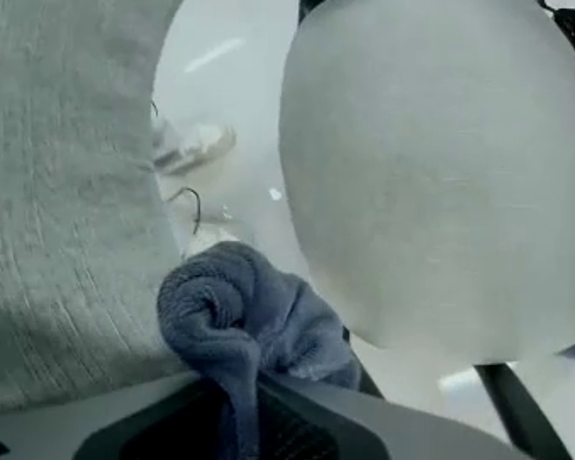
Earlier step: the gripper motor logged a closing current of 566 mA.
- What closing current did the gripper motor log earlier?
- The gripper motor logged a closing current of 566 mA.
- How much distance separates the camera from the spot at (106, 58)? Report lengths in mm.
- 123 millimetres.
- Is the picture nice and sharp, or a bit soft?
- It's a bit soft, especially in the background.
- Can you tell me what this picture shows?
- A close-up view from a gripper with a bunched-up towel-like cloth at its dark jaws, between two large pale surfaces, with a glossy white area behind.
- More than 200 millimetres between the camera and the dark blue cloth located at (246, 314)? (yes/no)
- No.
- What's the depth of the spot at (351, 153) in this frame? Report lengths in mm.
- 233 millimetres.
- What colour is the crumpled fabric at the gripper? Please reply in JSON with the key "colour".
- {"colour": "blue"}
